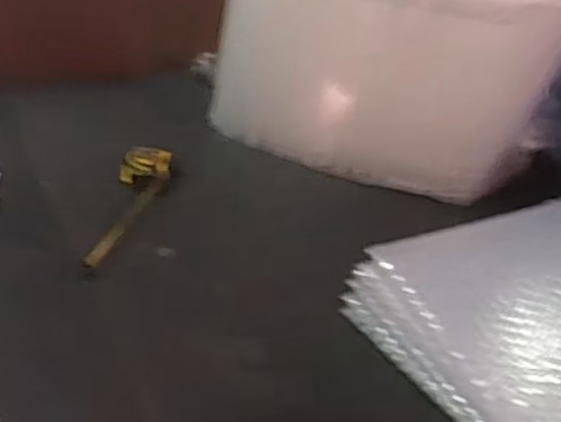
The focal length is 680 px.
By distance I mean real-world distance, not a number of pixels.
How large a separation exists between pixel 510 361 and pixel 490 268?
0.332ft

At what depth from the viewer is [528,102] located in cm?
75.4

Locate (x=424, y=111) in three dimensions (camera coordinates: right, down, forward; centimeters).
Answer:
(14.5, -10.4, 77.6)

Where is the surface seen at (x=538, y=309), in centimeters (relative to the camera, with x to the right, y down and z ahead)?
(19.8, 8.0, 58.9)

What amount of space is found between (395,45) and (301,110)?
0.430 ft

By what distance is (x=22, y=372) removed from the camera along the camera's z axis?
51.6 centimetres

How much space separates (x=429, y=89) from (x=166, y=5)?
1.268 feet

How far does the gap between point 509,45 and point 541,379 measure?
0.336m

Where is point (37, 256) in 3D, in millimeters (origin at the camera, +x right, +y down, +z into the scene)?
(-232, 43, 614)

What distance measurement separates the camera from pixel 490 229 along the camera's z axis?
65.3 centimetres

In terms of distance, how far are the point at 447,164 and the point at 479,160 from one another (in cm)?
3.2

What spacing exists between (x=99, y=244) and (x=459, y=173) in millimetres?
406

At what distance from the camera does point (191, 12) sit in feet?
3.074

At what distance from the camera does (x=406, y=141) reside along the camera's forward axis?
31.41 inches

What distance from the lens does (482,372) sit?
1.754 feet

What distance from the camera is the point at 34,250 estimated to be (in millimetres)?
620

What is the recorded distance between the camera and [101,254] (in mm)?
629

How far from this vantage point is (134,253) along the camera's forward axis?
639mm
